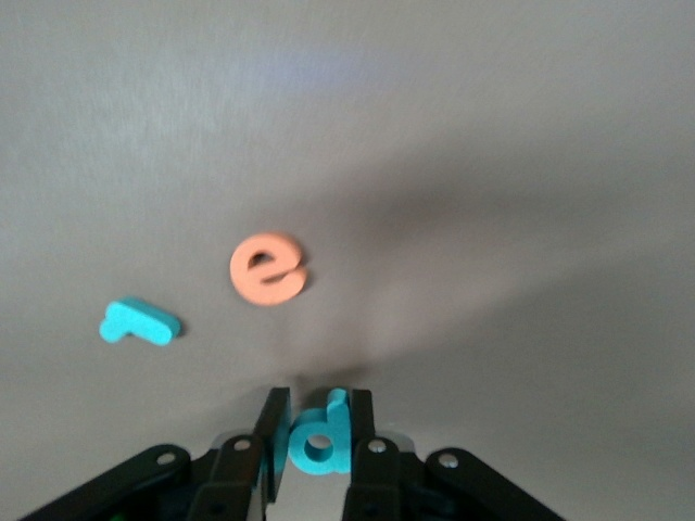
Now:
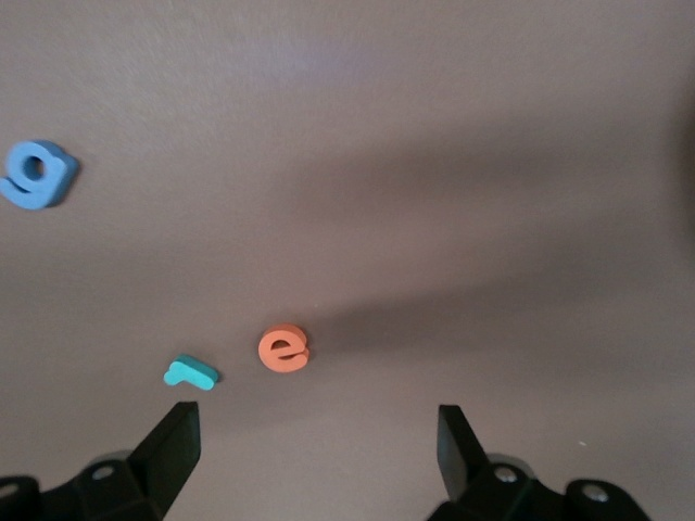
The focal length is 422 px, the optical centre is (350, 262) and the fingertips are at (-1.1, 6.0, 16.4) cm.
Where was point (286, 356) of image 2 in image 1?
[271, 278]
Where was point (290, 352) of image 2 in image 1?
[277, 270]
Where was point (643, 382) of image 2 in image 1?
out of view
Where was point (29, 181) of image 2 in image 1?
out of view
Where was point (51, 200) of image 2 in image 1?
out of view
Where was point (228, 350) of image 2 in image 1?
[192, 281]
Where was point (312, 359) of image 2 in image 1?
[310, 286]
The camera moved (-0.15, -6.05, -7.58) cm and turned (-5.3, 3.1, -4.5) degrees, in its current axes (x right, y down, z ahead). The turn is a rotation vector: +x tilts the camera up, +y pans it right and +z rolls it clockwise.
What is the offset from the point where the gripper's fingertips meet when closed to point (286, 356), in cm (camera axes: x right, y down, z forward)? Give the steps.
Same point in image 1: (271, 278)
Lens distortion: small
Without the rotation = (271, 278) rotated by (5.3, -3.1, 4.5) degrees = (247, 232)
Disparity in y = 232 − 356 = -124 px
Pixels from centre = 232 − 262 = -30 px
Depth = (focal length × move down − pixels from centre × move ahead) ÷ disparity = (422 × (-6.05) − (-30) × (-7.58)) ÷ (-124) = (-2553.1 − 227.4) ÷ (-124) = -2780.5 ÷ (-124) = 22.4 cm
Right of the camera = (x − centre x) × depth ÷ focal length = (286 − 350) × 22.4 ÷ 422 = -3.4 cm
Down from the camera = (y − centre y) × depth ÷ focal length = (356 − 262) × 22.4 ÷ 422 = 5.0 cm
From the fingertips = (right, down, depth) − fingertips = (-3.4, 5.0, 22.4) − (-1.1, 6.0, 16.4) = (-2.3, -1.0, 6.0) cm
Would the fingertips close on that exact spot? no
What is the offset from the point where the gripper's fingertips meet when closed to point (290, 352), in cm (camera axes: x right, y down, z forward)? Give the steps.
Same point in image 1: (277, 270)
Lens distortion: small
Without the rotation = (277, 270) rotated by (5.3, -3.1, 4.5) degrees = (254, 224)
Disparity in y = 224 − 352 = -128 px
Pixels from centre = 224 − 262 = -38 px
Depth = (focal length × move down − pixels from centre × move ahead) ÷ disparity = (422 × (-6.05) − (-38) × (-7.58)) ÷ (-128) = (-2553.1 − 288.04) ÷ (-128) = -2841.14 ÷ (-128) = 22.2 cm
Right of the camera = (x − centre x) × depth ÷ focal length = (290 − 350) × 22.2 ÷ 422 = -3.2 cm
Down from the camera = (y − centre y) × depth ÷ focal length = (352 − 262) × 22.2 ÷ 422 = 4.7 cm
From the fingertips = (right, down, depth) − fingertips = (-3.2, 4.7, 22.2) − (-1.1, 6.0, 16.4) = (-2.1, -1.3, 5.8) cm
Would the fingertips close on that exact spot? no
